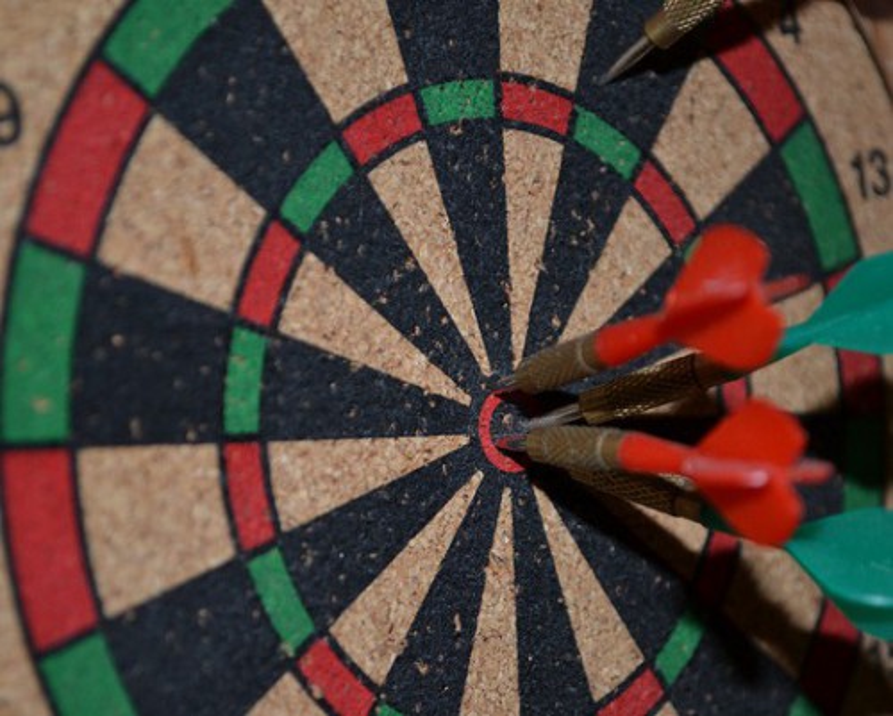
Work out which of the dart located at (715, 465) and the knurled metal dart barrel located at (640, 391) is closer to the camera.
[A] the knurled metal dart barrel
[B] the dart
B

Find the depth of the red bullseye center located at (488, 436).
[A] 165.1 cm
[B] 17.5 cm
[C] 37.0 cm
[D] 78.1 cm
C

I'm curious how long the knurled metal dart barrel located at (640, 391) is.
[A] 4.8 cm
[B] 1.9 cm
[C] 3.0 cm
A

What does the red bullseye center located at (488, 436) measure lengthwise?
1.7 cm

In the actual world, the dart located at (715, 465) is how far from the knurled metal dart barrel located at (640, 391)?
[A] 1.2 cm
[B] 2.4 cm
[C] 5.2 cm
C

